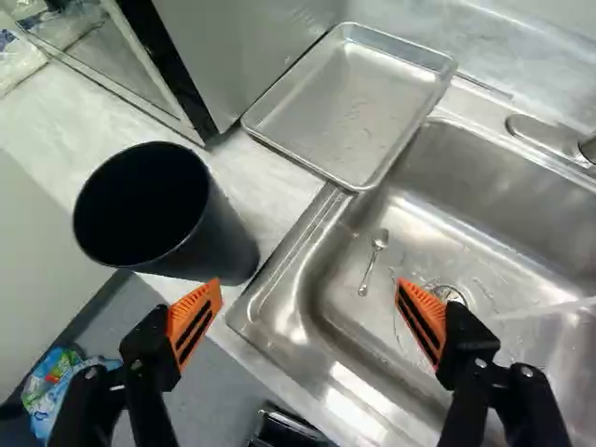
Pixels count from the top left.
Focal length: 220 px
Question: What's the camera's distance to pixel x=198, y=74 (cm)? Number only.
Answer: 25

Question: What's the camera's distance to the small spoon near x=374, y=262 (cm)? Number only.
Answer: 51

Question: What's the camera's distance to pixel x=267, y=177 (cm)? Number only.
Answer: 34

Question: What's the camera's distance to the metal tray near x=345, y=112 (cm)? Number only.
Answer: 38

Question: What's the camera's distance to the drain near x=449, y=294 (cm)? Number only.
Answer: 48

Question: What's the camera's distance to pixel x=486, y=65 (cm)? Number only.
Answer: 38

